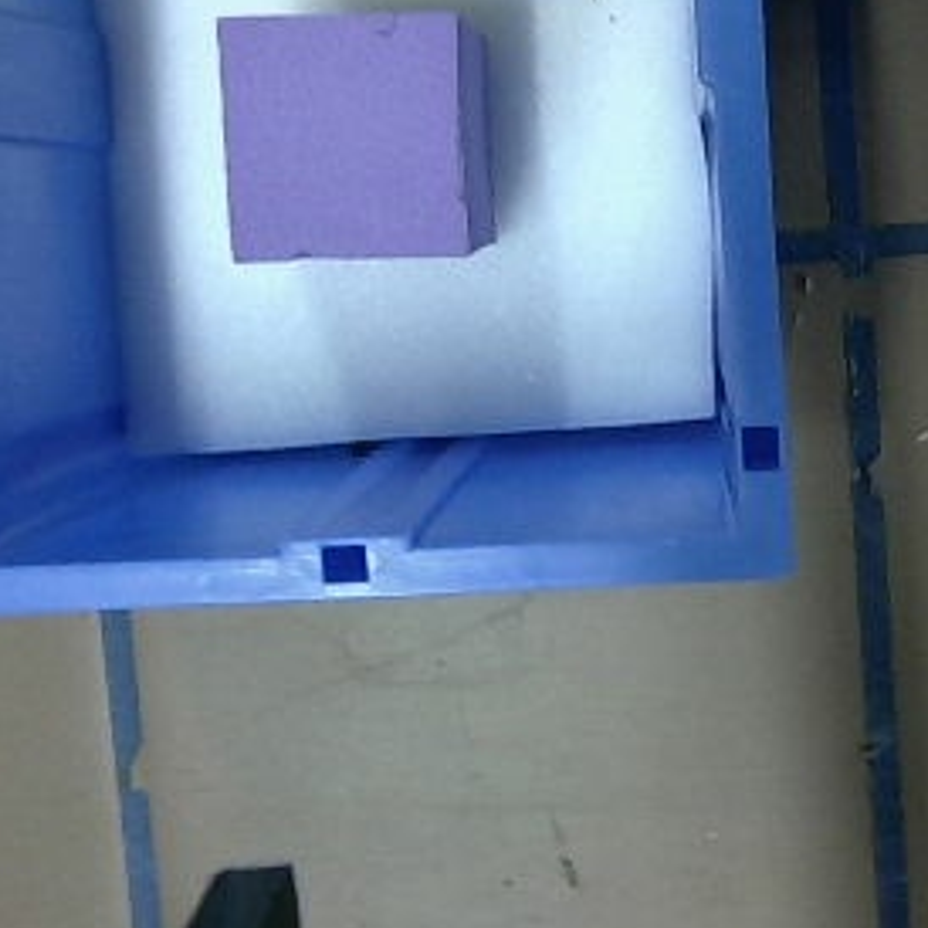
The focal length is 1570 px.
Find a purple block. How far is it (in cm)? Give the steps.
Location: (353, 113)
Endpoints: (351, 14), (359, 254)
Apparent size = √((359 - 351)² + (254 - 14)²) = 240 px
Actual size ≈ 6.0 cm
Distance from the camera = focal length × actual size / apparent size = 1570 × 6.0 / 240 = 39.2 cm
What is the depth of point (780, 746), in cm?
49.6
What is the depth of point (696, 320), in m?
0.453
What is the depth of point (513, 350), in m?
0.456
